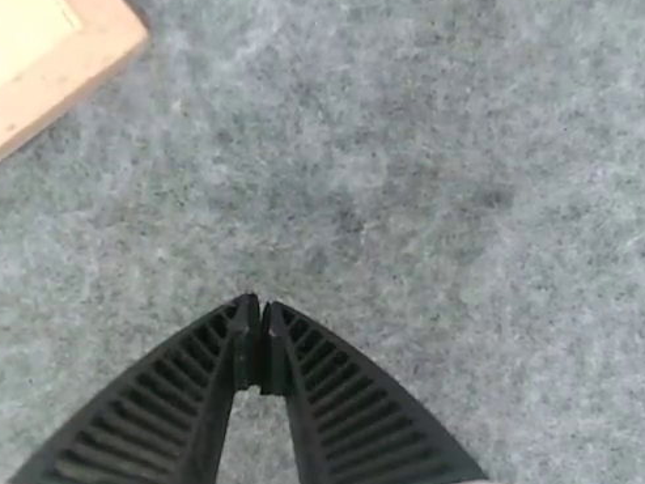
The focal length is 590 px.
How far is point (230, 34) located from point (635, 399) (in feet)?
0.465

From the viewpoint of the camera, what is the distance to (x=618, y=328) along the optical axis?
0.537 ft

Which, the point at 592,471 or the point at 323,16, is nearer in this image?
the point at 323,16

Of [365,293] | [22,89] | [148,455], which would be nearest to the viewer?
[148,455]

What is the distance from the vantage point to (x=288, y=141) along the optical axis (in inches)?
5.66

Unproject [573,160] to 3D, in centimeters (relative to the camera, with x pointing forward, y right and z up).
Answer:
(15.8, 6.5, 2.1)

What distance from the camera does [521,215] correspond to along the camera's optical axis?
0.157m

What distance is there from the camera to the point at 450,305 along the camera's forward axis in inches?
6.10

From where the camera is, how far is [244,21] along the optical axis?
0.140 metres

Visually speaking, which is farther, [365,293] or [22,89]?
[365,293]

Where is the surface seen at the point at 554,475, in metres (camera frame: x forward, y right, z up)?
(0.163, 0.060, -0.061)

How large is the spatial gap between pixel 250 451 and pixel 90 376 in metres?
0.042

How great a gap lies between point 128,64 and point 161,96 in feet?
0.034

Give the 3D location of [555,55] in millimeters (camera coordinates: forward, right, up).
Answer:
(155, 60, 48)

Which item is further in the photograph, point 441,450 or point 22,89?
point 22,89

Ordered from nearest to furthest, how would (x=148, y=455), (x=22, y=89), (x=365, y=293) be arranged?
1. (x=148, y=455)
2. (x=22, y=89)
3. (x=365, y=293)

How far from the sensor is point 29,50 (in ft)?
0.431

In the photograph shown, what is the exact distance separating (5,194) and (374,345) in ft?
0.314

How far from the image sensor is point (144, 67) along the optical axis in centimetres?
13.6

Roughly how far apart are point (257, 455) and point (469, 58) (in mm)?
112

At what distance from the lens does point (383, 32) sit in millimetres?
146

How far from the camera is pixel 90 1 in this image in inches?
5.04

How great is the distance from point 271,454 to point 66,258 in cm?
6.8
